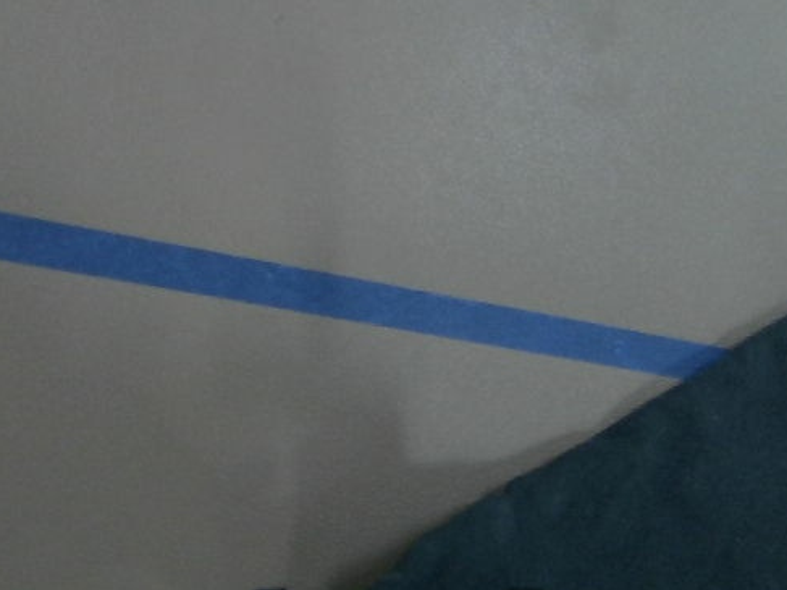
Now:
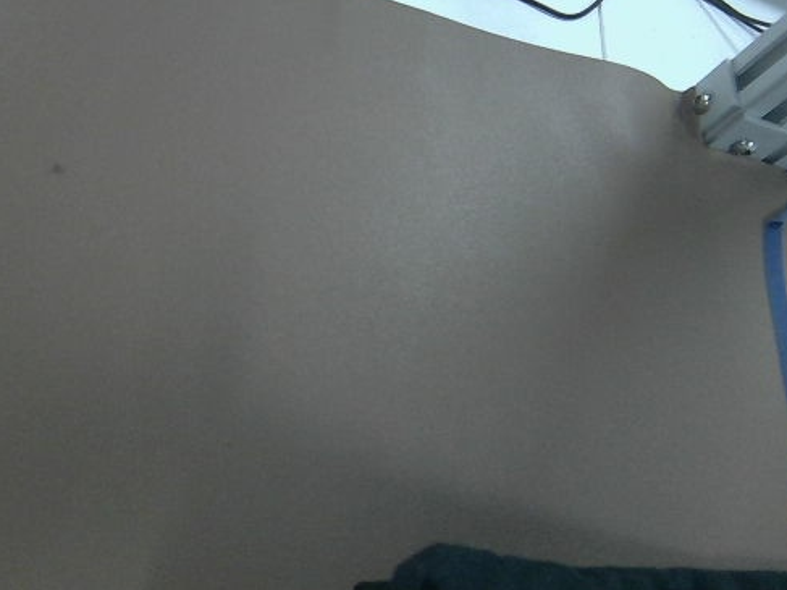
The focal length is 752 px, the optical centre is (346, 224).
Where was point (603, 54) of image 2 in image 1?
out of view
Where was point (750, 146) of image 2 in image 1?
out of view
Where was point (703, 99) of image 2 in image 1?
out of view
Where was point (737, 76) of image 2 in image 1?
out of view
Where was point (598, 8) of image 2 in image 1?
out of view
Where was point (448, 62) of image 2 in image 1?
out of view
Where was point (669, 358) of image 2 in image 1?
out of view
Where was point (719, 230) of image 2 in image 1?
out of view
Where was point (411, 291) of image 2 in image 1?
out of view
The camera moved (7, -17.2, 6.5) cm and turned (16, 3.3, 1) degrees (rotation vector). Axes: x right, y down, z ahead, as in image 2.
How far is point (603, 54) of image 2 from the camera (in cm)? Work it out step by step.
In image 1: out of view, so can't triangulate
Depth by eye ≈ 51.2 cm
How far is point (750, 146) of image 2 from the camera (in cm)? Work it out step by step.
In image 1: out of view, so can't triangulate
Depth by eye ≈ 32.0 cm
